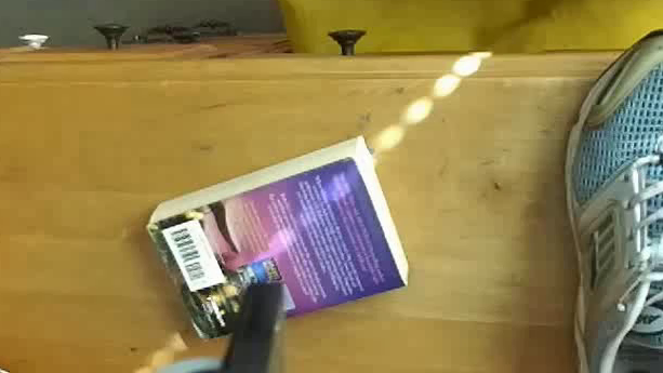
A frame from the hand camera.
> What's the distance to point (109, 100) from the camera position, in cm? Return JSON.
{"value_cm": 60.7}
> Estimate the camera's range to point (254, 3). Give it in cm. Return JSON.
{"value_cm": 133.2}
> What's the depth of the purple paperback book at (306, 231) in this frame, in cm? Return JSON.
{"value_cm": 56.3}
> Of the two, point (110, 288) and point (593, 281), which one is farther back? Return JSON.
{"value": "point (110, 288)"}
